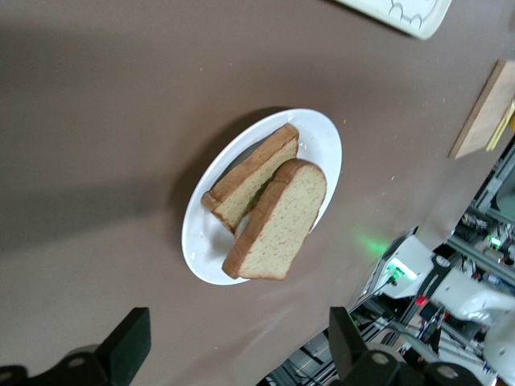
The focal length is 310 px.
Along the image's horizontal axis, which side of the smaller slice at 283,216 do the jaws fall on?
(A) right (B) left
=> B
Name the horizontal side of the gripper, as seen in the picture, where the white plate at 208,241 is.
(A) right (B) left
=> B
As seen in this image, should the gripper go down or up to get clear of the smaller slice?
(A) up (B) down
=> B
